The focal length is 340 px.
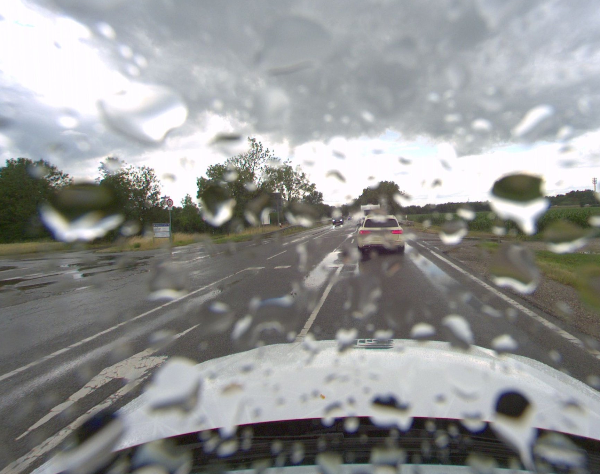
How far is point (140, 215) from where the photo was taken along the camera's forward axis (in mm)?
51695

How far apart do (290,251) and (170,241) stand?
19.0 metres

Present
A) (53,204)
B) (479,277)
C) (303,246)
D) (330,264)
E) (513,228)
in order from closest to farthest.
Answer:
(479,277)
(330,264)
(303,246)
(513,228)
(53,204)

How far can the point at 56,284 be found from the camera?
11184 millimetres

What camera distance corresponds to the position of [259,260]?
12635 millimetres

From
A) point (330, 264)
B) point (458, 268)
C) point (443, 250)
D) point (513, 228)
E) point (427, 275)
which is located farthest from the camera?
point (513, 228)

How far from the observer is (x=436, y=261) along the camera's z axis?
1002 cm

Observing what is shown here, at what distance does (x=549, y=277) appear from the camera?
7.26m

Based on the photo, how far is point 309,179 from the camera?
62408 millimetres

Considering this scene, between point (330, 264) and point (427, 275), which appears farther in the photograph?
point (330, 264)

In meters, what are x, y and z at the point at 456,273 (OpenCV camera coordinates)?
(3.87, 0.90, 7.84)

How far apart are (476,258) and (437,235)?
39.0 feet

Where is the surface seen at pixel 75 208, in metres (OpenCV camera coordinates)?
(-30.38, -4.12, 53.70)

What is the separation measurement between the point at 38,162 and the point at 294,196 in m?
34.6

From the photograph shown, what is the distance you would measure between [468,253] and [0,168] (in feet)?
200

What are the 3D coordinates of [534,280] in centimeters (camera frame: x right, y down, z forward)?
(543, 102, 704)

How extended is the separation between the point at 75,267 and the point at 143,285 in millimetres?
7883

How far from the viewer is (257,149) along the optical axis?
140 ft

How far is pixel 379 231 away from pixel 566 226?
60.5ft

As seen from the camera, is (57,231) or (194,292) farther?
(57,231)

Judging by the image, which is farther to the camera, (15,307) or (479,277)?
(15,307)

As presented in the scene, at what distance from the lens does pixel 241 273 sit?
32.7 feet

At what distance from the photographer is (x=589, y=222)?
20708 mm
